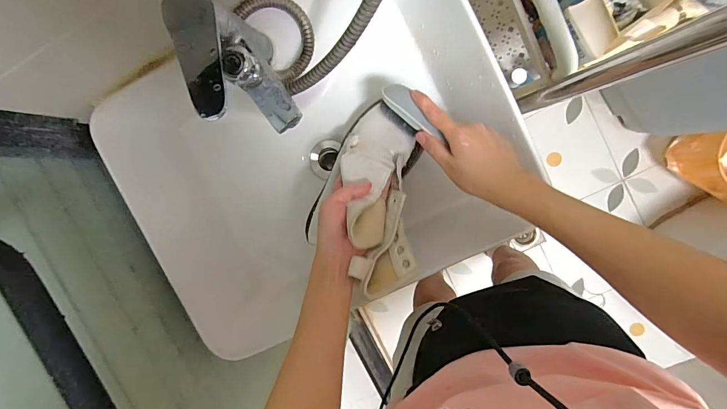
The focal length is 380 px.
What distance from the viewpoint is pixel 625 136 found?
1086 mm

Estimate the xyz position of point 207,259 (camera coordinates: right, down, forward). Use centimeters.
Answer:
(-22.2, 7.9, 54.1)

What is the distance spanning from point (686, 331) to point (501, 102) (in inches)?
10.57

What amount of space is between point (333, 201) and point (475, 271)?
90.7 cm

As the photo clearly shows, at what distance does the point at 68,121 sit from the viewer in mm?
469

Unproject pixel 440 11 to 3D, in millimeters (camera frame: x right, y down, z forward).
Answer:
(89, -224, 441)

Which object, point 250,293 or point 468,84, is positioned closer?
point 468,84

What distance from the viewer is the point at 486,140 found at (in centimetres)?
39.6

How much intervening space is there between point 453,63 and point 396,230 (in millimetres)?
217

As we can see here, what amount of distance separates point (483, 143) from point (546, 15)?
12.7cm

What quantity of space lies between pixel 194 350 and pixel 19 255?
251mm

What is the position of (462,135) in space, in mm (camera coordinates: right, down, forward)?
(103, -72, 396)

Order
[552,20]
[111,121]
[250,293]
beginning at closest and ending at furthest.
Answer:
[552,20] → [111,121] → [250,293]

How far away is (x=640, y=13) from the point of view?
1.241 feet

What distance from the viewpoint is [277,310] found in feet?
1.828

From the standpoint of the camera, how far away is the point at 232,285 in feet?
1.793

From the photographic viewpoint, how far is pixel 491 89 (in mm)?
433

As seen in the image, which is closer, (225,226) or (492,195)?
(492,195)

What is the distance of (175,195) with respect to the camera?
1.744 ft

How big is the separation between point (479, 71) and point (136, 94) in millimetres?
431

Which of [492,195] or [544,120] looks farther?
[544,120]

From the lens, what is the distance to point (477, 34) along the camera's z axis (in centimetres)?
41.0

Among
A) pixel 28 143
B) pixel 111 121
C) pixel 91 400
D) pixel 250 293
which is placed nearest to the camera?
pixel 91 400
